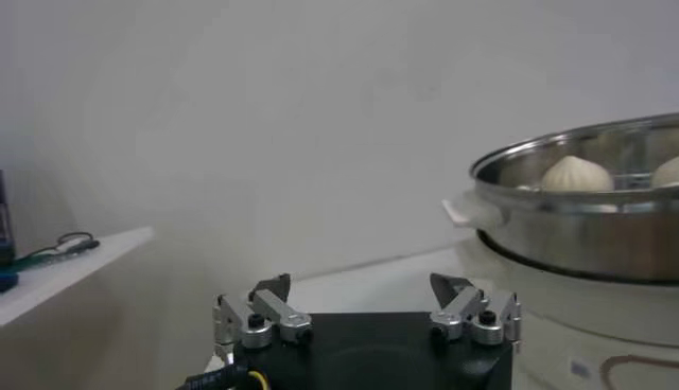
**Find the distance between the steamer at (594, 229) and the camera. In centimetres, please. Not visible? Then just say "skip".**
25.5 cm

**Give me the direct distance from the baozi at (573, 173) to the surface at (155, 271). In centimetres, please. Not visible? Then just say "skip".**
79.9 cm

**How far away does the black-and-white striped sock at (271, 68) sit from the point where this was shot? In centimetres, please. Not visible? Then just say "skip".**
skip

